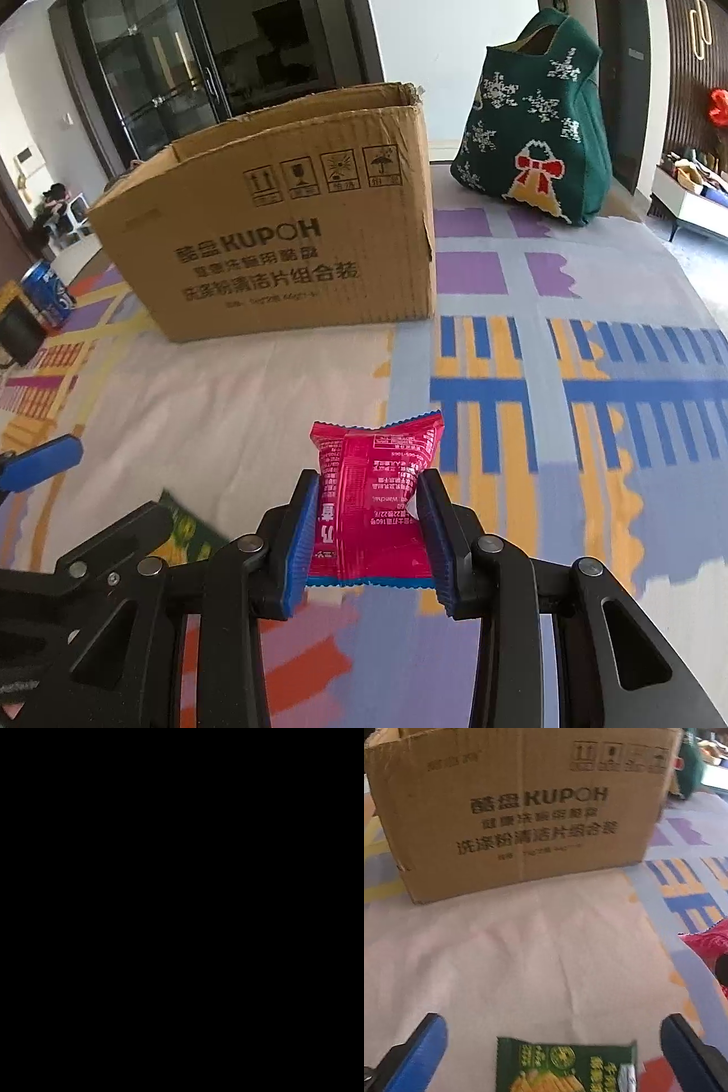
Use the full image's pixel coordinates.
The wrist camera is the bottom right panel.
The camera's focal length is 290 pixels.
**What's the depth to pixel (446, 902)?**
Estimated at 24.6 cm.

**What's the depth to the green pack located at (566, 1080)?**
Estimated at 14.2 cm.

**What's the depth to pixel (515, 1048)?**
Estimated at 15.8 cm.

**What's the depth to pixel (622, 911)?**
Estimated at 24.2 cm.

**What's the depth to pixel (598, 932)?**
Estimated at 22.7 cm.

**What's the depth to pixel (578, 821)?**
Estimated at 22.1 cm.

